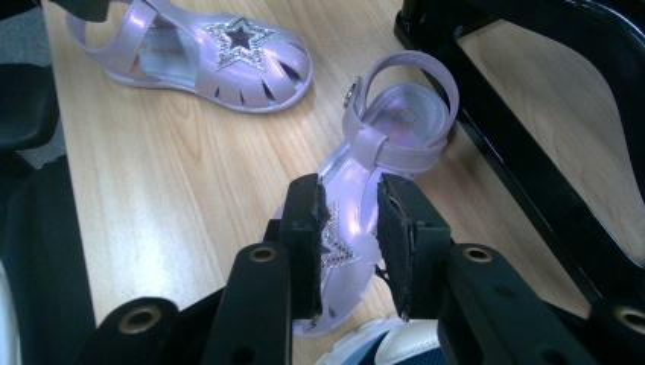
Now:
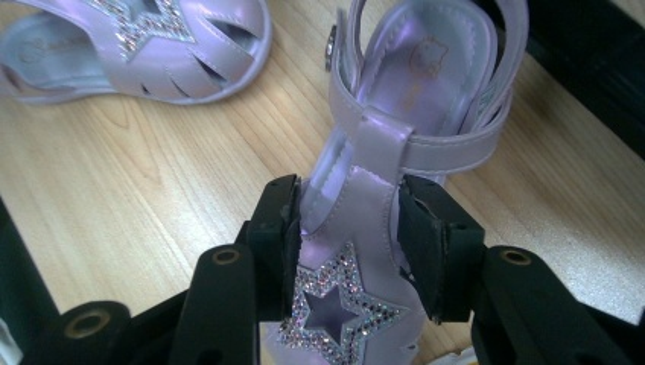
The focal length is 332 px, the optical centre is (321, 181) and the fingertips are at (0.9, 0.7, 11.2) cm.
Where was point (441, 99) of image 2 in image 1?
[410, 144]
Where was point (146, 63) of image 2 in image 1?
[228, 75]
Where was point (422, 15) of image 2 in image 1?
[406, 95]
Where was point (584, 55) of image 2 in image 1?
[497, 140]
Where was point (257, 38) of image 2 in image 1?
[302, 81]
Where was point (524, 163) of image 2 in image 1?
[454, 200]
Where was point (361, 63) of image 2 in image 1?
[365, 109]
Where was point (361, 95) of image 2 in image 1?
[363, 121]
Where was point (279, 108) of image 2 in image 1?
[301, 130]
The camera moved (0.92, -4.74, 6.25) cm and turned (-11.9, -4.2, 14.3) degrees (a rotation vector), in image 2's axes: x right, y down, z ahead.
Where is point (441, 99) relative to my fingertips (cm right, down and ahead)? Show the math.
Same point in image 1: (410, 144)
Lens distortion: small
With the camera's turn undone = (410, 144) rotated by (11.9, 4.2, -14.3) degrees = (420, 44)
Parallax in y = 44 - 99 = -55 px
Pixels from centre = 44 - 181 = -137 px
Depth = (focal length * move down - pixels from centre * move ahead) / parallax = (332 * (-4.74) - (-137) * 6.25) / (-55) = (-1573.68 - (-856.25)) / (-55) = -717.43 / (-55) = 13.0 cm
Right of the camera = (x - centre x) * depth / focal length = (441 - 321) * 13.0 / 332 = 4.7 cm
Down from the camera = (y - centre y) * depth / focal length = (99 - 181) * 13.0 / 332 = -3.2 cm
From the fingertips = (right, down, depth) - fingertips = (4.7, -3.2, 13.0) - (0.9, 0.7, 11.2) = (3.8, -3.9, 1.8) cm
Between the fingers? no
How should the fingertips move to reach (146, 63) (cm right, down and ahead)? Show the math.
Same point in image 1: (228, 75)
Lens distortion: small
With the camera's turn undone = (228, 75) rotated by (11.9, 4.2, -14.3) degrees = (213, 23)
Parallax in x = 213 - 146 = 67 px
Pixels from centre = 213 - 321 = -108 px
Depth = (focal length * move right - pixels from centre * move ahead) / parallax = (332 * 0.92 - (-108) * 6.25) / 67 = (305.44 - (-675)) / 67 = 980.44 / 67 = 14.6 cm
Right of the camera ≈ -7.8 cm
Down from the camera ≈ -5.3 cm
From the fingertips = (right, down, depth) - fingertips = (-7.8, -5.3, 14.6) - (0.9, 0.7, 11.2) = (-8.7, -6.0, 3.4) cm
Between the fingers? no
